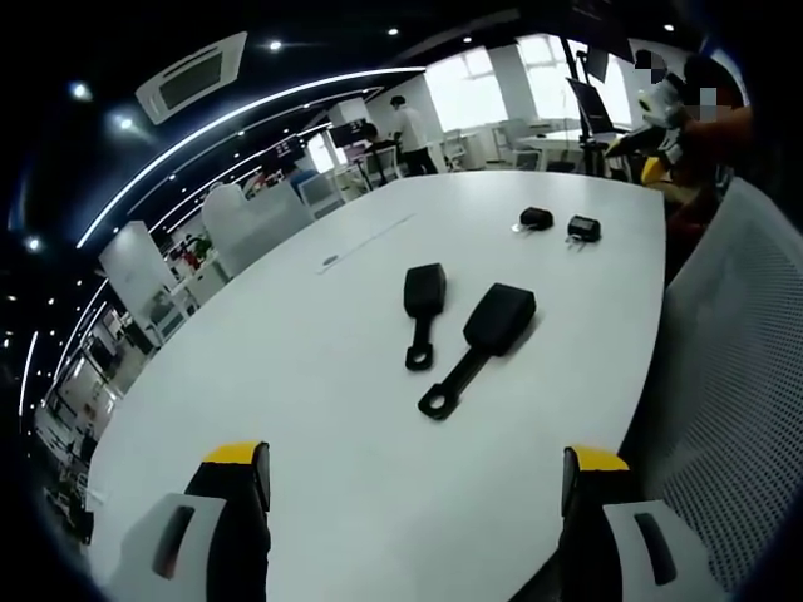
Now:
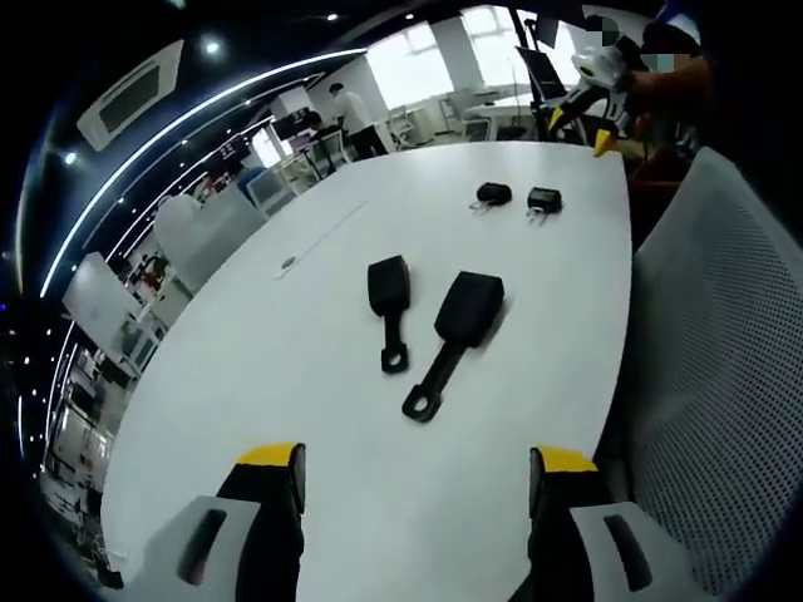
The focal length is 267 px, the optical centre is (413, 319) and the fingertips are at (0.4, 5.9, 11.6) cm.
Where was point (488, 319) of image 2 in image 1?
[516, 330]
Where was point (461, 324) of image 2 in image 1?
[488, 332]
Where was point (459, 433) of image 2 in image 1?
[473, 435]
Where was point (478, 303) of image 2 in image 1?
[508, 314]
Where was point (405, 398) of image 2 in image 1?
[423, 395]
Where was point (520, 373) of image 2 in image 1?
[541, 384]
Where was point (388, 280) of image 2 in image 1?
[424, 285]
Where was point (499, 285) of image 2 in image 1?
[531, 299]
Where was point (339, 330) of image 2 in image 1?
[369, 326]
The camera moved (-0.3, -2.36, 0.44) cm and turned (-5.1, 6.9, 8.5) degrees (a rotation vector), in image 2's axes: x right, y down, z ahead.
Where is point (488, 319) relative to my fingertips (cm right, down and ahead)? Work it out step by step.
In image 1: (516, 330)
Lens distortion: small
Corrected for the turn = (516, 330) rotated by (5.1, -6.9, -8.5) degrees = (480, 294)
Shift in y = 294 - 319 = -25 px
Pixels from centre = 294 - 319 = -25 px
Depth = (focal length * move down - pixels from centre * move ahead) / shift = (267 * (-2.36) - (-25) * 0.44) / (-25) = (-630.12 - (-11)) / (-25) = -619.12 / (-25) = 24.8 cm
Right of the camera ≈ 7.2 cm
Down from the camera ≈ -0.1 cm
From the fingertips = (right, down, depth) - fingertips = (7.2, -0.1, 24.8) - (0.4, 5.9, 11.6) = (6.8, -6.0, 13.2) cm
Would the fingertips close on that exact spot? no
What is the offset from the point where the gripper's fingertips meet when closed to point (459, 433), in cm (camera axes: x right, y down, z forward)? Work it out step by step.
In image 1: (473, 435)
Lens distortion: small
Corrected for the turn = (473, 435) rotated by (5.1, -6.9, -8.5) degrees = (452, 398)
Shift in y = 398 - 433 = -35 px
Pixels from centre = 398 - 319 = 79 px
Depth = (focal length * move down - pixels from centre * move ahead) / shift = (267 * (-2.36) - 79 * 0.44) / (-35) = (-630.12 - 34.76) / (-35) = -664.88 / (-35) = 19.0 cm
Right of the camera ≈ 3.6 cm
Down from the camera ≈ 8.7 cm
From the fingertips = (right, down, depth) - fingertips = (3.6, 8.7, 19.0) - (0.4, 5.9, 11.6) = (3.2, 2.8, 7.4) cm
Would the fingertips close on that exact spot? no
